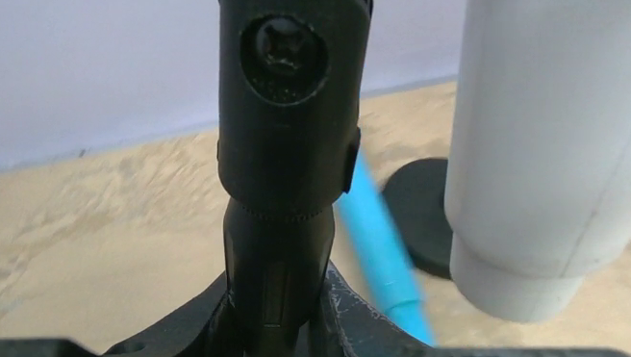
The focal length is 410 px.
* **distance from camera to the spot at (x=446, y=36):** 17.2 inches.
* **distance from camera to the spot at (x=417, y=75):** 18.0 inches.
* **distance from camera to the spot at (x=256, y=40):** 2.5 inches.
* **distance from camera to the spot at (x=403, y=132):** 15.6 inches.
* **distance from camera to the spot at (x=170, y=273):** 11.6 inches.
